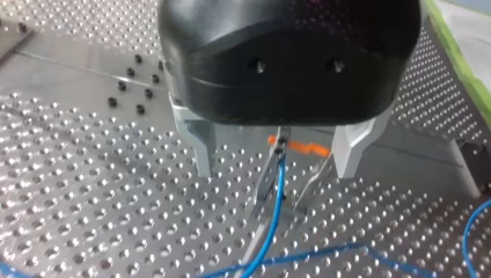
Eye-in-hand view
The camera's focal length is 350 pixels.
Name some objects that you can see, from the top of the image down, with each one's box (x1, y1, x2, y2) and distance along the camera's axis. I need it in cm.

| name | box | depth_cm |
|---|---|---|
| black screw | [108, 97, 117, 108] | 38.5 |
| blue cable | [462, 200, 491, 278] | 36.3 |

